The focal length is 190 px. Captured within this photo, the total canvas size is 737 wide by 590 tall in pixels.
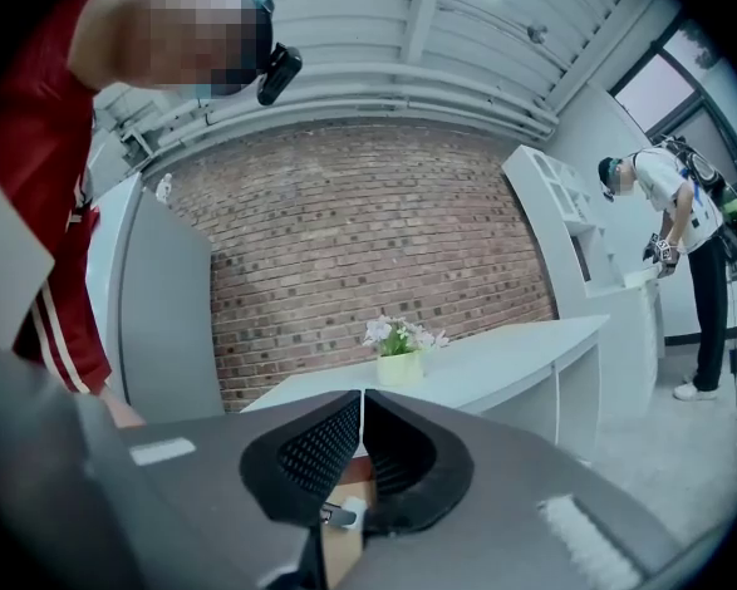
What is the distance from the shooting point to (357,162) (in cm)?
108.5

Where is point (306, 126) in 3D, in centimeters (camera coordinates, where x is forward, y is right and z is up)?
(113.1, -46.2, 130.1)

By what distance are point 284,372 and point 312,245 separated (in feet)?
2.121

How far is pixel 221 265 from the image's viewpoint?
0.869 metres

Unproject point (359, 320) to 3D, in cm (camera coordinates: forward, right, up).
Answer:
(89.7, -4.2, -12.3)

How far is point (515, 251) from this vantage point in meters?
1.085

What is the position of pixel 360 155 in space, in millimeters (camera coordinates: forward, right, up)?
(1103, -45, 938)

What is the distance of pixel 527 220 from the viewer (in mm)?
1160

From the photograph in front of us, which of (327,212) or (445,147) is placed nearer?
(327,212)

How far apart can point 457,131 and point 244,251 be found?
6.410 feet

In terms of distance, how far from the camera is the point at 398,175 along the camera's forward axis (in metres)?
1.096

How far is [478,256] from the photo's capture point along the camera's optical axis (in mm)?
1041

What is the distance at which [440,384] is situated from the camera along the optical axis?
1.357 feet

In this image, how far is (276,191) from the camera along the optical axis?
0.987 metres

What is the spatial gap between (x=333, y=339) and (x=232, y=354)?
518 mm

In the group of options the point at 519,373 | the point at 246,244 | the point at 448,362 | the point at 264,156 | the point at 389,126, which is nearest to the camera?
the point at 519,373

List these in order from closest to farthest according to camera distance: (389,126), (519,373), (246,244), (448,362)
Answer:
(519,373) → (448,362) → (246,244) → (389,126)

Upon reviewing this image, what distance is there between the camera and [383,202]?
104.0cm

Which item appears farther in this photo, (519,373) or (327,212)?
(327,212)

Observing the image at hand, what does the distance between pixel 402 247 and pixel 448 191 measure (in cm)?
56.8

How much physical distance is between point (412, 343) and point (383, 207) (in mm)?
851

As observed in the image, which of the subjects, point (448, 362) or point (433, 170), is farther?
point (433, 170)

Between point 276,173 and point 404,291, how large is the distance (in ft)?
3.530
